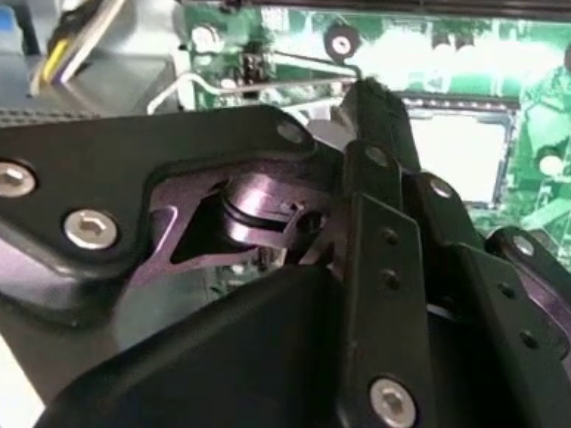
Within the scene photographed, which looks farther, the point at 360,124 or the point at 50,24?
the point at 50,24

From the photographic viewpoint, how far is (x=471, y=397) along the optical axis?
0.079 m

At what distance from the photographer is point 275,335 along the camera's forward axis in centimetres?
7.6

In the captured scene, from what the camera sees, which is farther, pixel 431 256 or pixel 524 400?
pixel 431 256

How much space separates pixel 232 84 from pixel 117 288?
0.396 feet

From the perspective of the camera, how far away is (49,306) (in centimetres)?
7.1

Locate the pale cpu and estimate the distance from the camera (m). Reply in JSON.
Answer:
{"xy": [461, 152], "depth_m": 0.191}

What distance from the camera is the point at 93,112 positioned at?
0.174 meters

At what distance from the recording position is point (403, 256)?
3.53 inches

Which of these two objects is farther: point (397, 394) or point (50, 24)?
point (50, 24)

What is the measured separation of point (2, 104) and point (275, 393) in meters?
0.149

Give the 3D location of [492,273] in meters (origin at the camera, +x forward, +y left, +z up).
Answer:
(0.096, -0.034, -0.010)

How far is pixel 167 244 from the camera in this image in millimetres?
101

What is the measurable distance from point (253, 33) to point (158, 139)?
10.0 centimetres

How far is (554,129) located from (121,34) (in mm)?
149

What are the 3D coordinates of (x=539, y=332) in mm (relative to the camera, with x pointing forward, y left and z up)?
(87, -38, -18)

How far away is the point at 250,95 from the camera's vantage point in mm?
186

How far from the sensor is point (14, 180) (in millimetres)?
73
